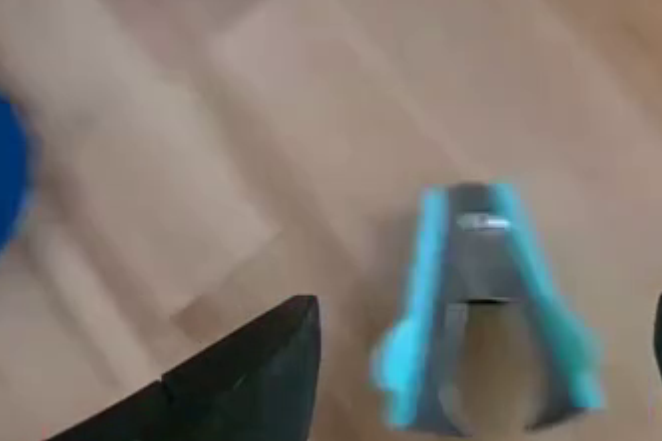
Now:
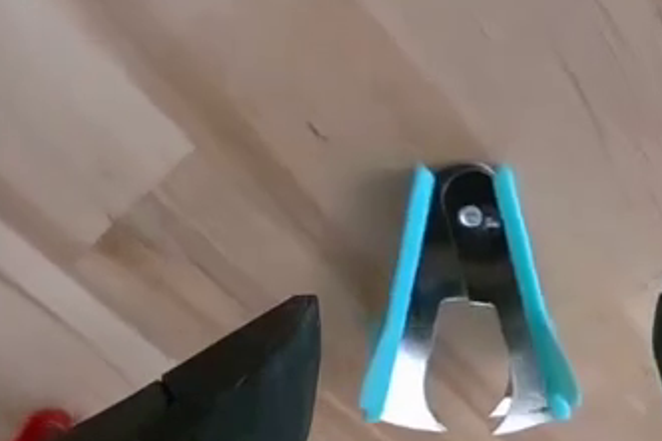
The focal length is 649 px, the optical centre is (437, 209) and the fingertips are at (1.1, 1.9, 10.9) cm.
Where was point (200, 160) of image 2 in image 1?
[276, 243]
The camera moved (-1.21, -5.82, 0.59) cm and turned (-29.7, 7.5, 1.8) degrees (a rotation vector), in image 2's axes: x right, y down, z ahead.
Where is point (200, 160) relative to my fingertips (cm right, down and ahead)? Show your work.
Match in image 1: (276, 243)
Lens distortion: small
Without the rotation = (276, 243) rotated by (29.7, -7.5, -1.8) degrees = (150, -117)
Shift in y = -117 - 160 = -277 px
Pixels from centre = -117 - 209 = -326 px
Depth = (focal length · move down - pixels from centre · move ahead) / shift = (649 · (-5.82) - (-326) · 0.59) / (-277) = (-3777.18 - (-192.34)) / (-277) = -3584.84 / (-277) = 12.9 cm
Right of the camera = (x - centre x) · depth / focal length = (200 - 437) · 12.9 / 649 = -4.7 cm
Down from the camera = (y - centre y) · depth / focal length = (160 - 209) · 12.9 / 649 = -1.0 cm
Offset = (right, down, depth) - fingertips = (-4.7, -1.0, 12.9) - (1.1, 1.9, 10.9) = (-5.8, -2.9, 2.0) cm
Would the fingertips close on that exact spot? no
